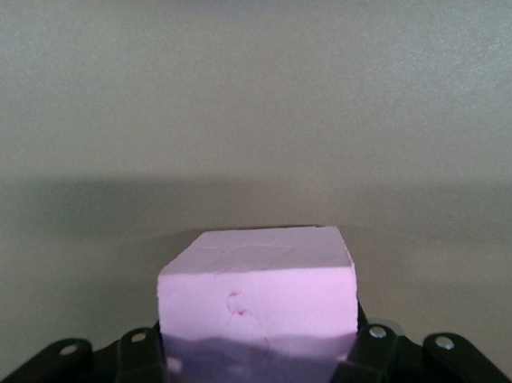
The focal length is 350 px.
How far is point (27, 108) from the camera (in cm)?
18.5
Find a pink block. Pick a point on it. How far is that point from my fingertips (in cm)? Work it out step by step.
Where the fingertips would meet: at (268, 294), depth ≈ 16.4 cm
Pink block: at (258, 303), depth ≈ 10.5 cm
Ahead = object depth − fingertip depth = 10.5 − 16.4 = -5.9 cm
Right of the fingertips ≈ 0.1 cm
Down from the fingertips ≈ -1.8 cm
Distance = √(ahead² + right² + down²) = √((-5.9)² + 0.1² + (-1.8)²) = 6.2 cm
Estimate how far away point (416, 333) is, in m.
0.190
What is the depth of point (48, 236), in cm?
19.3
